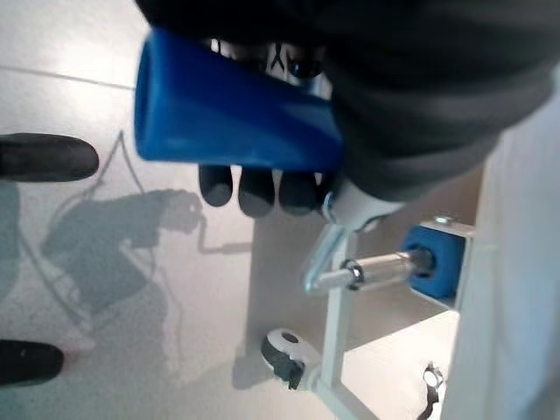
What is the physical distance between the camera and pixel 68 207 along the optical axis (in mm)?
441

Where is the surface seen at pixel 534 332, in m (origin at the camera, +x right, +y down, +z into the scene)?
(0.169, 0.073, 0.183)

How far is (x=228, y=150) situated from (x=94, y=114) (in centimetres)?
48.5

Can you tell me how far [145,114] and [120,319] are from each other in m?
0.539

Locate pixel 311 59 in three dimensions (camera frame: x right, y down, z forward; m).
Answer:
(0.013, -0.075, 0.124)

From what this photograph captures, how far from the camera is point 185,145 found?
0.078 metres

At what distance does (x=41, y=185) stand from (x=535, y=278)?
1.968ft

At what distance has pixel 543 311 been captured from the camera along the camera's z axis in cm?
18.0

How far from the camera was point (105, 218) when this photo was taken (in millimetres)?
468

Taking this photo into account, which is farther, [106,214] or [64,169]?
[106,214]

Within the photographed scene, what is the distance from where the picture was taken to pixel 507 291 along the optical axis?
0.645 ft

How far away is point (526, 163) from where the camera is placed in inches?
7.49

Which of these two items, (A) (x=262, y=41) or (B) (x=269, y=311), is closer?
(A) (x=262, y=41)

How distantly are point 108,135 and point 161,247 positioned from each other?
0.209m

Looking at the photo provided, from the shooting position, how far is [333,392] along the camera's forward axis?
0.537 m

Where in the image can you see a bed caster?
[289,354]

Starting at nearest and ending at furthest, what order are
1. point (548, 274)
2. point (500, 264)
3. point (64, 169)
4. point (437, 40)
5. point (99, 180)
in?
1. point (437, 40)
2. point (548, 274)
3. point (500, 264)
4. point (64, 169)
5. point (99, 180)

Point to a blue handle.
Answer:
(228, 118)

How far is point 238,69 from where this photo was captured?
0.080 m
